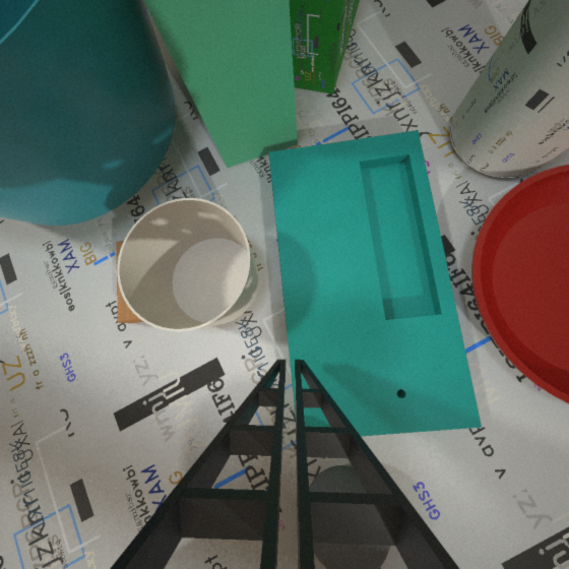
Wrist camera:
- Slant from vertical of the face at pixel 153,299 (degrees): 5
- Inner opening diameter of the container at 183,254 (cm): 6.6
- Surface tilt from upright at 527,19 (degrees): 0
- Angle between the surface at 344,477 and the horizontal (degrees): 76
